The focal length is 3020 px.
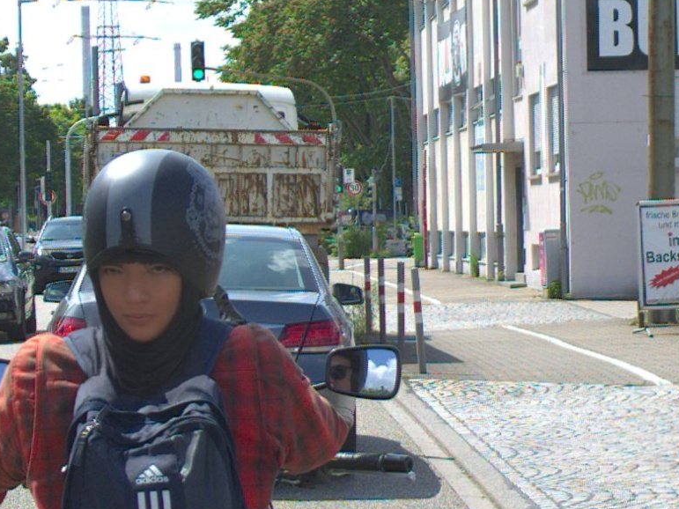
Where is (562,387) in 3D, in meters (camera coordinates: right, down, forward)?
(1.86, 1.11, 25.29)

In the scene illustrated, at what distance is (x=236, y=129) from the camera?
35.6 metres

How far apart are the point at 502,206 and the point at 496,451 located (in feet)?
161

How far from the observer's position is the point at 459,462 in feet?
62.0

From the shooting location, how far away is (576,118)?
5281 centimetres

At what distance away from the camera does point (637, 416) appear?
22030mm

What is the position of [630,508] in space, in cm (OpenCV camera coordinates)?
(147, 128, 1533)

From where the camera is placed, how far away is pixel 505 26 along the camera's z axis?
67.2 m

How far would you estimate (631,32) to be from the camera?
49.7 meters

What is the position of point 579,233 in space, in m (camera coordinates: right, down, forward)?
(3.99, -0.34, 50.15)

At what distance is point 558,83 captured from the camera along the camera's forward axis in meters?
55.3

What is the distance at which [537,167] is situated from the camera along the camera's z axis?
5958 centimetres

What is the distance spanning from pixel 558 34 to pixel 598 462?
37572 mm

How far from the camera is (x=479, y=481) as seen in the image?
1761 centimetres

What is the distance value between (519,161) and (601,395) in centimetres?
3969
